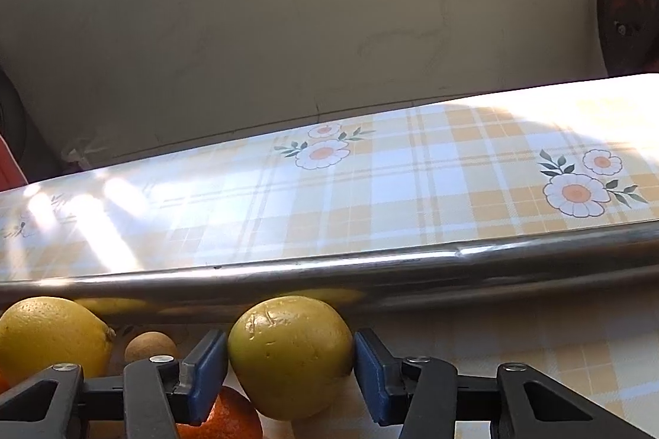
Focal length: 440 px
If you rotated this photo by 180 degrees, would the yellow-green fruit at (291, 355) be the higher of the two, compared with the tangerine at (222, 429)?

no

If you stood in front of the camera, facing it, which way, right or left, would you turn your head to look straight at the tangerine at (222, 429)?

right

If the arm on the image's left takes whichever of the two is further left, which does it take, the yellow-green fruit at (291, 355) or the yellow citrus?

the yellow citrus

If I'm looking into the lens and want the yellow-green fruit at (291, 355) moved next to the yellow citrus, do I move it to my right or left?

right

